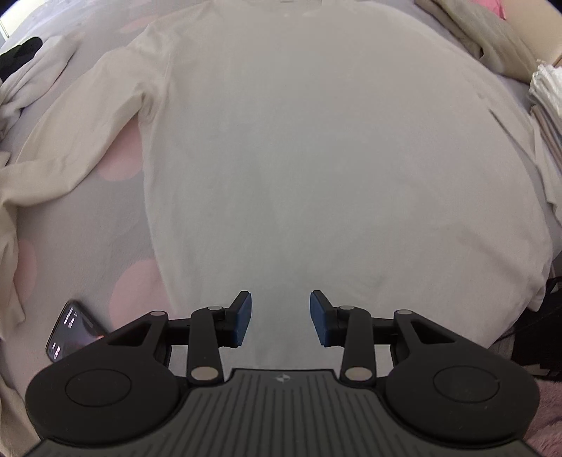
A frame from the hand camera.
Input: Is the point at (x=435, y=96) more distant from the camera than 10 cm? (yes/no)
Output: Yes
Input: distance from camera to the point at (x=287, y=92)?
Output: ~25 cm
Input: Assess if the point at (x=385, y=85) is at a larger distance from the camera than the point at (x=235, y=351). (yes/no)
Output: Yes
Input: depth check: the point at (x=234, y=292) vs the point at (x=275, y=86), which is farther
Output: The point at (x=275, y=86)
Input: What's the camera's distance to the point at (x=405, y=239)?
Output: ~22 cm
